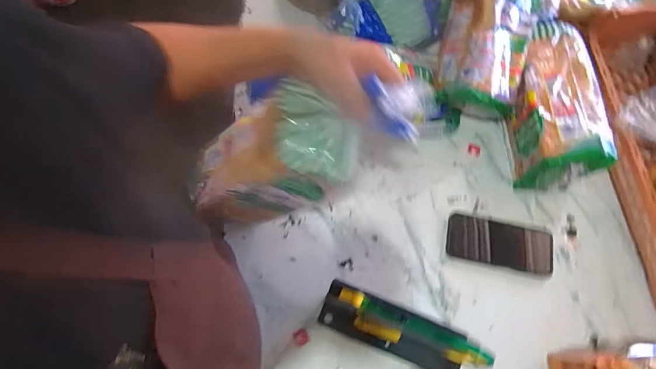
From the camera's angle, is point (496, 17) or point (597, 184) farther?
point (597, 184)

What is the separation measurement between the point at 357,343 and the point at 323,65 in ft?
1.329

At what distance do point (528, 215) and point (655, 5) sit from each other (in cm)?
42.6

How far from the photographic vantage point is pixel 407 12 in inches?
27.99

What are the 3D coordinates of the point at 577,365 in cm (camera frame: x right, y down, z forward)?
(33.0, 23.9, 52.9)

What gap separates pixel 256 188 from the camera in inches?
19.42

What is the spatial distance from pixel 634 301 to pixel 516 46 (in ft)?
1.443

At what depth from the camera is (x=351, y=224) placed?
2.160 feet

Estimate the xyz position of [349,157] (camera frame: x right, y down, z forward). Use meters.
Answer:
(0.023, -0.029, 0.434)

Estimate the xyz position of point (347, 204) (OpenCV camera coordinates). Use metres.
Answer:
(0.033, 0.033, 0.672)

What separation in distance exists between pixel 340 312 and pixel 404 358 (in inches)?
4.42

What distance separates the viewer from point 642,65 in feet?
2.588

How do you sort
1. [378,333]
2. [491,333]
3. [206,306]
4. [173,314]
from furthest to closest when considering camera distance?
[491,333]
[378,333]
[206,306]
[173,314]

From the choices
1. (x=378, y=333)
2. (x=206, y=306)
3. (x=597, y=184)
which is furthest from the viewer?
(x=597, y=184)

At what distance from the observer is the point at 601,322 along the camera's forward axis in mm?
607

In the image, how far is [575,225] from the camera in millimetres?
670

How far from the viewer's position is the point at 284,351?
1.911 ft

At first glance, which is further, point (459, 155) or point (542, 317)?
point (459, 155)

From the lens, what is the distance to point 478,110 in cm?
73.3

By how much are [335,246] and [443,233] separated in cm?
18.1

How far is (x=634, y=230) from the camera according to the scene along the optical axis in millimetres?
633

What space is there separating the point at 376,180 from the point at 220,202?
27.3 cm

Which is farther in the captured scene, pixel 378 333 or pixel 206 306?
pixel 378 333
